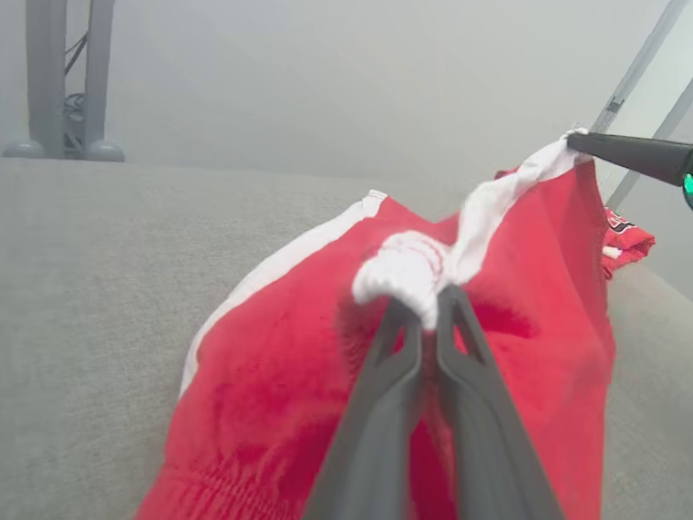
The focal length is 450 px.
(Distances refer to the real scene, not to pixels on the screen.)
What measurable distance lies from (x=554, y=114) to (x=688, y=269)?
47.6cm

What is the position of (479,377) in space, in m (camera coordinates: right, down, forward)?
(0.022, 0.020, 0.073)

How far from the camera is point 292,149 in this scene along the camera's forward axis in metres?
0.711

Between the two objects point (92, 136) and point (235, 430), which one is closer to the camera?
point (235, 430)

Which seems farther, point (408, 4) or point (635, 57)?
point (635, 57)

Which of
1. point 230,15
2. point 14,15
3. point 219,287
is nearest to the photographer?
point 219,287

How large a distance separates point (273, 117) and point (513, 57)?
17.37 inches

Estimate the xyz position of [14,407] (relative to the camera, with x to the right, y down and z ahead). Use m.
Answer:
(-0.110, 0.049, 0.167)

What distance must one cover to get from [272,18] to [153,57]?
14.5 cm

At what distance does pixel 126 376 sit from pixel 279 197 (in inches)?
7.54

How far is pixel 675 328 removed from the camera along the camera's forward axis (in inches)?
15.15

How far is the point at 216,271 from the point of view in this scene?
254 millimetres

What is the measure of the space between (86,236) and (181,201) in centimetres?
6.6

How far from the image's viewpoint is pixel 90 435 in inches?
6.52

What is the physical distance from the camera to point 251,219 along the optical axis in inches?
12.21

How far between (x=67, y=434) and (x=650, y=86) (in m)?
1.210

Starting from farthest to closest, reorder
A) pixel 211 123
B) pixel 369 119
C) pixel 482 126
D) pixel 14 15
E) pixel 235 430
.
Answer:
1. pixel 482 126
2. pixel 369 119
3. pixel 211 123
4. pixel 14 15
5. pixel 235 430

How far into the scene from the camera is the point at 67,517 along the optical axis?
0.144m

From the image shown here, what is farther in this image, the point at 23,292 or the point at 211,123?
the point at 211,123

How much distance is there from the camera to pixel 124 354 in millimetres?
195

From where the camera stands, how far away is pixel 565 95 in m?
0.885

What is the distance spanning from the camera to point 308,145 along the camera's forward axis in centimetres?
71.9

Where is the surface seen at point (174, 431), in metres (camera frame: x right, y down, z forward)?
(-0.052, 0.053, 0.149)
